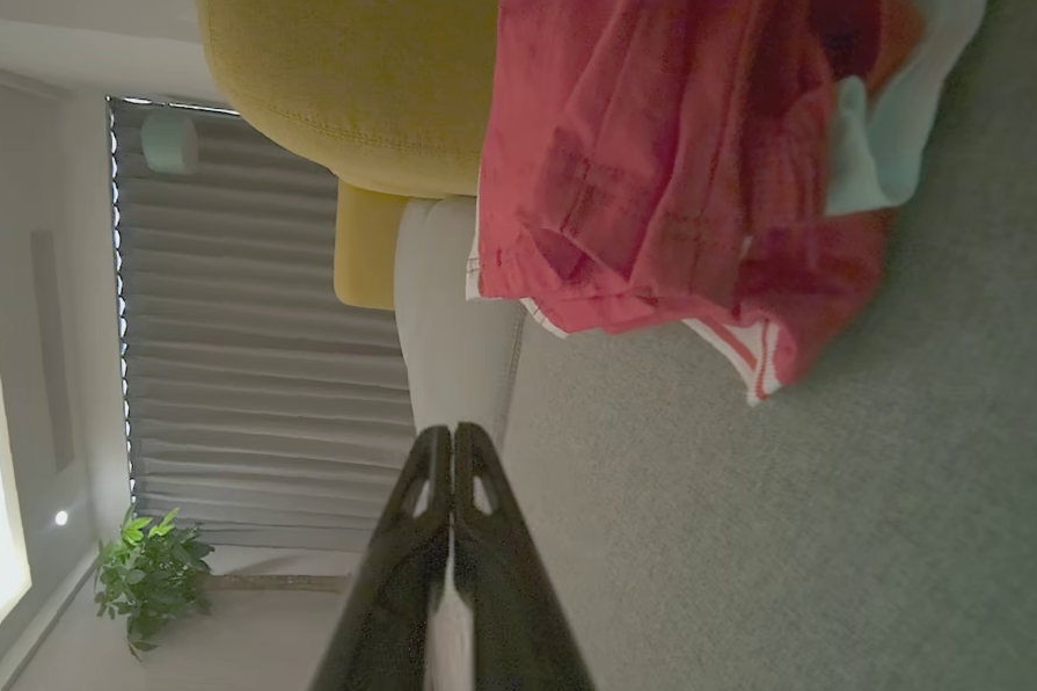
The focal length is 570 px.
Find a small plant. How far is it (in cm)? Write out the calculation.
Position in the image: (151, 571)
Edge pixels: (103, 616), (201, 529)
Apparent span = sqrt((201 - 103)^2 + (616 - 529)^2) = 131 px
Physical span: about 78.1 cm
Distance = focal length * physical span / apparent span = 570 * 78.1 / 131 = 339.8 cm
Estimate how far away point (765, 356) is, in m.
0.16
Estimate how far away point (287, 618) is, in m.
3.64
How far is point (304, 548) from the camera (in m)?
4.45
